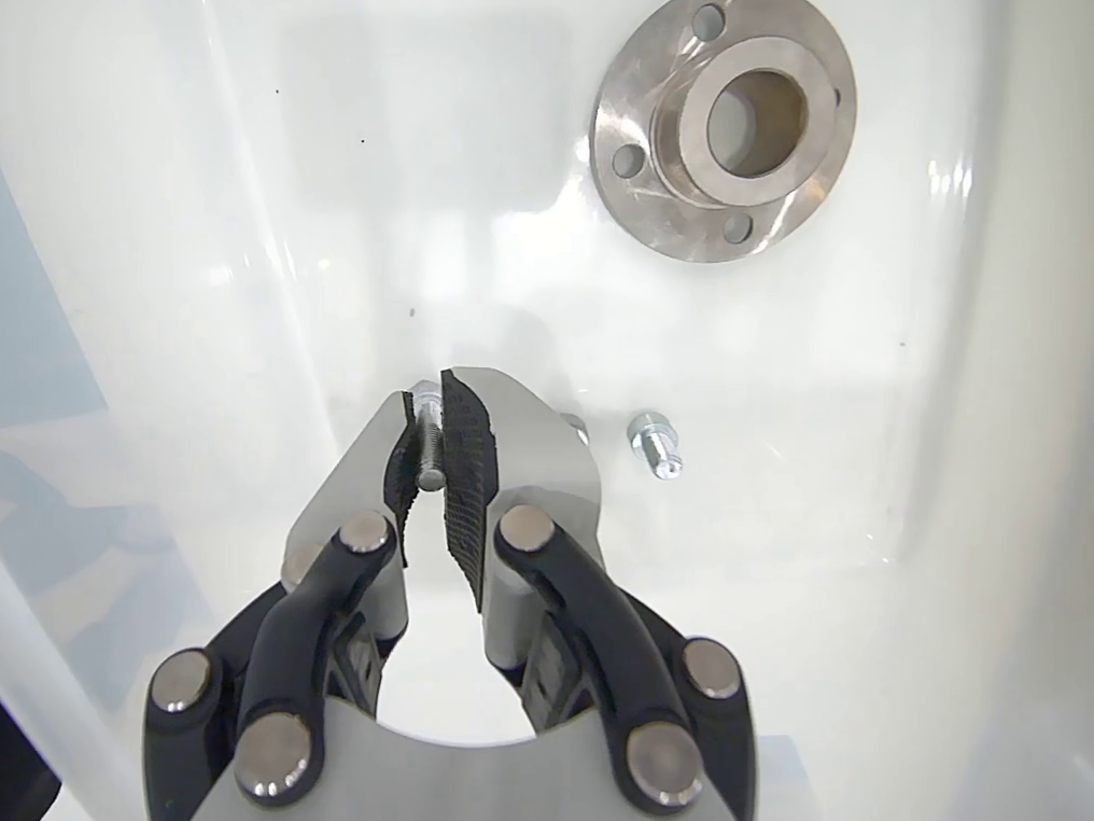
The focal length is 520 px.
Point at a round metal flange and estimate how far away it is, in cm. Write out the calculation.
Position in the image: (700, 184)
Opposite edges: (634, 235), (815, 8)
Span in the image = sqrt((815 - 634)**2 + (235 - 8)**2) = 290 px
Real span ~ 5.6 cm
Distance = focal length * real span / span in the image = 520 * 5.6 / 290 = 10.0 cm
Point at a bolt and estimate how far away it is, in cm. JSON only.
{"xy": [653, 436], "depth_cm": 13.9}
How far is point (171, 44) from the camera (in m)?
0.121
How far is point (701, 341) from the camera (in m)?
0.135
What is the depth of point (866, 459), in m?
0.143
